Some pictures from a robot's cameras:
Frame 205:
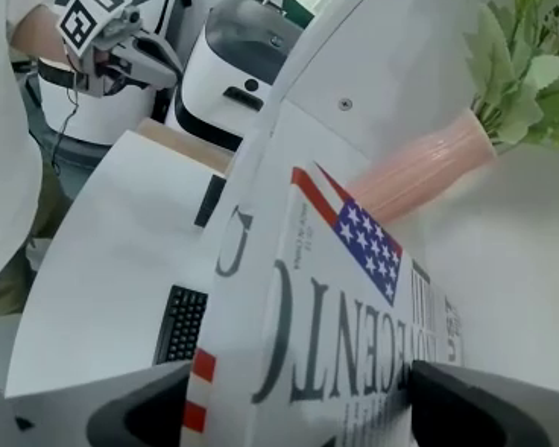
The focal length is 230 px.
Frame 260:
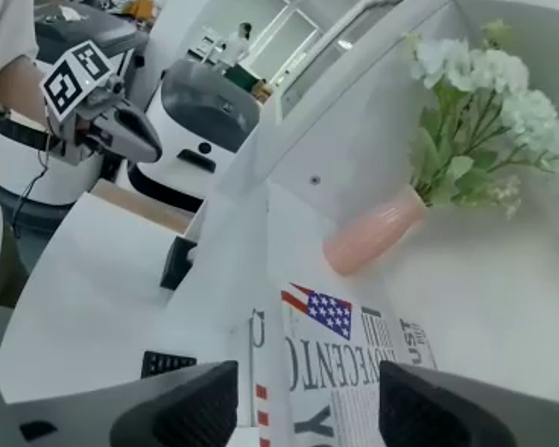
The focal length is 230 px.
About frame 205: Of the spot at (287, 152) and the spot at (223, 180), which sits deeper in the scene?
The spot at (223, 180).
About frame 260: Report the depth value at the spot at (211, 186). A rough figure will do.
103 centimetres.
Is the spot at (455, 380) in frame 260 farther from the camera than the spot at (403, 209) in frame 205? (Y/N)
N.
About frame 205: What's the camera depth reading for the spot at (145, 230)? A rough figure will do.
61 centimetres.
